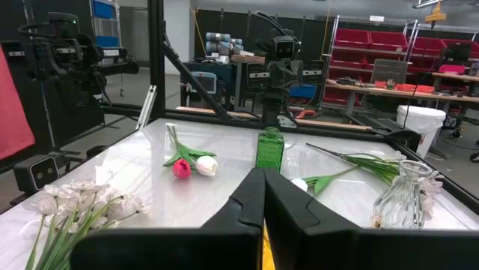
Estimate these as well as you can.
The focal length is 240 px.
The vase seen at [398, 212] is not as close as the white tulip seen at [206, 164] to which side edge of the photo, right or left? left
If the vase seen at [398, 212] slid into the white tulip seen at [206, 164], which way would the white tulip seen at [206, 164] get knocked from the camera's view, left or right? left
